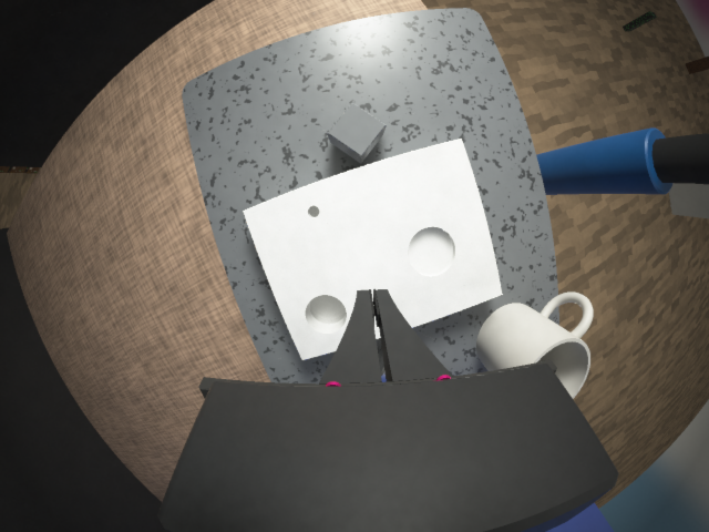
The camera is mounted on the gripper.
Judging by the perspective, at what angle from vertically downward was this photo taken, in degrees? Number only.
11

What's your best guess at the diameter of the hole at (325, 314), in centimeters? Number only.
3.4

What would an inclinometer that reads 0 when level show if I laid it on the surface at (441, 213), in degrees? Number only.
0

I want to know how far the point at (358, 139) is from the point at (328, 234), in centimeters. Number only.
7.6

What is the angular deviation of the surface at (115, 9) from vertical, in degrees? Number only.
0

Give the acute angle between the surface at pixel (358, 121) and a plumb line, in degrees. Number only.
90

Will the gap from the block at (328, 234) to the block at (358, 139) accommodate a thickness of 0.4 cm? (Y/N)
Y

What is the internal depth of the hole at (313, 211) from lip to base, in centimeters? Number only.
0.9

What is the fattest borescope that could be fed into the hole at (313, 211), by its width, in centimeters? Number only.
0.9

